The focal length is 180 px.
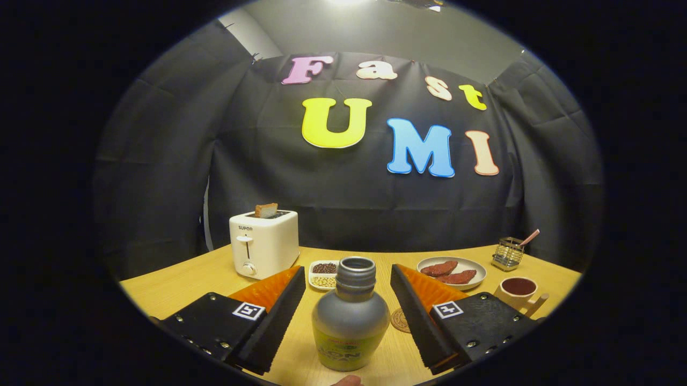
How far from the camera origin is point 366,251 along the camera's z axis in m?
0.665

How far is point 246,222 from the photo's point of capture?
0.308 m

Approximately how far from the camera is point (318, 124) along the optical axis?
0.659m

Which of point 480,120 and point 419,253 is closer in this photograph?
point 419,253

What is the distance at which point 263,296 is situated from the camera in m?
0.087

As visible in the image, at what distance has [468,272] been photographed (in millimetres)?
334

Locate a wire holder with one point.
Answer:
(507, 253)

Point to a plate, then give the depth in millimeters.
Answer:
(473, 267), 369 millimeters

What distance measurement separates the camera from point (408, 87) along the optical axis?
2.304ft

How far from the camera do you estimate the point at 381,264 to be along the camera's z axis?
1.588ft

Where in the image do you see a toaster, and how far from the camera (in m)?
(264,243), 0.309 m

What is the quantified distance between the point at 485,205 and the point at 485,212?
0.129 feet

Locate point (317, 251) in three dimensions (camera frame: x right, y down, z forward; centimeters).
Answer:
(-10.7, 20.6, 58.0)

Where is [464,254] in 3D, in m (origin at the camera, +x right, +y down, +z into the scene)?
(0.421, 0.229, 0.508)

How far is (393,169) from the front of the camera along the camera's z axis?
0.670 m

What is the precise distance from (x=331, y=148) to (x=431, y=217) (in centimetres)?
51.7

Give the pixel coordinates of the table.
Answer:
(171,292)

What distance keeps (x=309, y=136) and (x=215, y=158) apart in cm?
47.0

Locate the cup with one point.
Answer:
[518, 292]

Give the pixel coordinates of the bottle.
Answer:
(350, 321)

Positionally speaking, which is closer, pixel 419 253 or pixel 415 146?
pixel 419 253

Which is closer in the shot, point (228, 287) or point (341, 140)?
point (228, 287)

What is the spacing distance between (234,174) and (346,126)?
21.08 inches
